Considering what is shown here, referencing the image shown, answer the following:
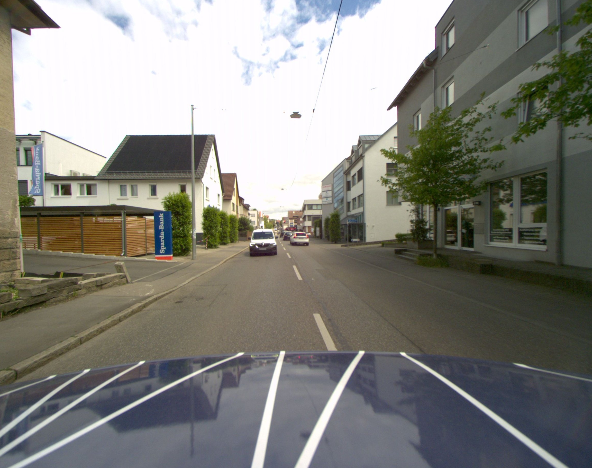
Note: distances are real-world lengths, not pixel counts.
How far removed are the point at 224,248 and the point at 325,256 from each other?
10.5m

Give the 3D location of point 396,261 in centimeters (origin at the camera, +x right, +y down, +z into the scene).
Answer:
(526, 147, 1268)

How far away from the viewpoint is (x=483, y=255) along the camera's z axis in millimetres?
10368

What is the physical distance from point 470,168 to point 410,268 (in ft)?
14.4

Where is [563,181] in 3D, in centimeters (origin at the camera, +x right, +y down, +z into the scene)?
(776, -153, 727)

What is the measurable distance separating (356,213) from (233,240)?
16.7 meters

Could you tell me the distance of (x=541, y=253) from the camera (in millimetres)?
8154

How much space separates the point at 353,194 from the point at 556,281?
28.3 meters

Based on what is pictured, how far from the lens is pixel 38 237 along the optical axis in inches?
420

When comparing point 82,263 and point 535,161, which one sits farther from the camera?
point 82,263

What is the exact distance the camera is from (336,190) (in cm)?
3868

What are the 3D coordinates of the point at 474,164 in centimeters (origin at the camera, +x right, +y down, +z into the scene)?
(673, -262, 924)

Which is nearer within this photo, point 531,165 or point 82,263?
point 531,165

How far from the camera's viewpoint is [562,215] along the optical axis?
24.0ft

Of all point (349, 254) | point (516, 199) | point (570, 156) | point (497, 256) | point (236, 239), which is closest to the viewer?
point (570, 156)

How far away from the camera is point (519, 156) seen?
343 inches

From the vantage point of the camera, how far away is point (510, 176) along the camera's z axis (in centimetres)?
910

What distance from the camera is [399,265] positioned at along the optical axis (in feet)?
36.9

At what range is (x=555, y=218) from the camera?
759 centimetres

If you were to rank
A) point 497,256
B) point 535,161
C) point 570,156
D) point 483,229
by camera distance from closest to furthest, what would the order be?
point 570,156 → point 535,161 → point 497,256 → point 483,229

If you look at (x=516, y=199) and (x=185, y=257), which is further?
(x=185, y=257)

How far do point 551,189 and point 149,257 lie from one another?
58.4 ft

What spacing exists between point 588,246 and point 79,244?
1919 cm
